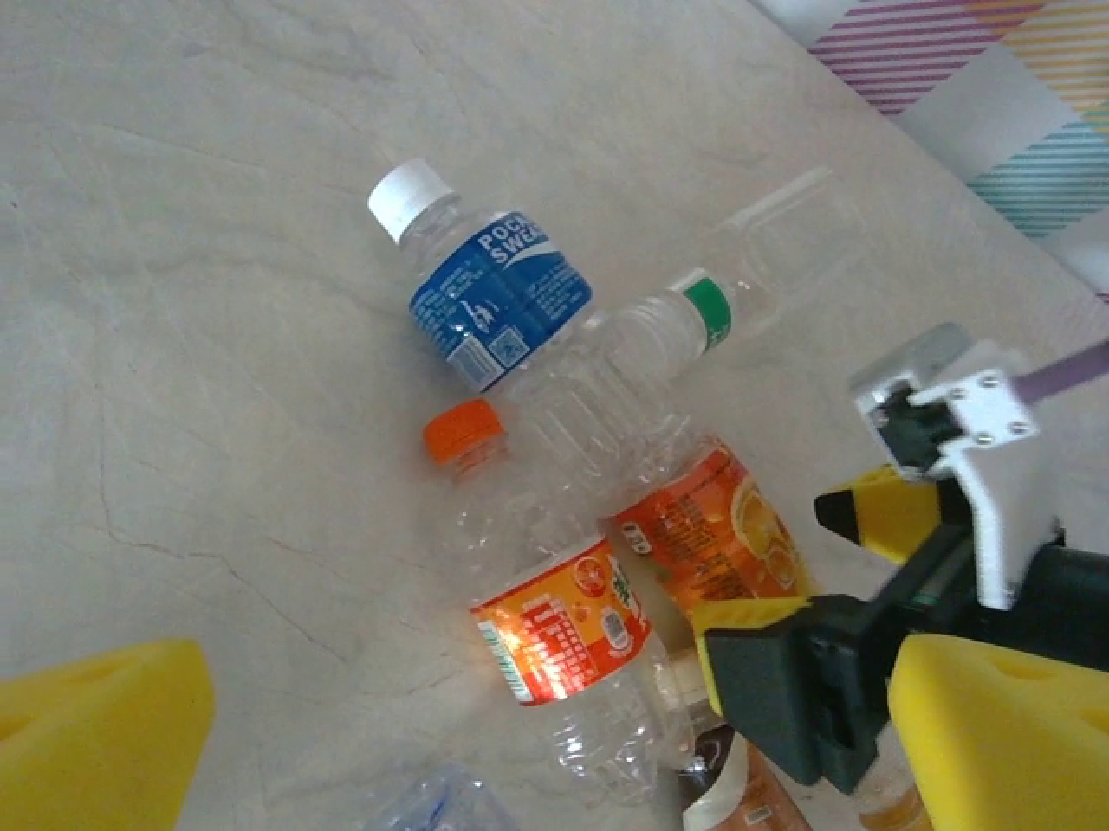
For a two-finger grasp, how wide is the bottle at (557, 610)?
Around 2.2 in.
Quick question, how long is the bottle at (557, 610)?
Around 6.0 in.
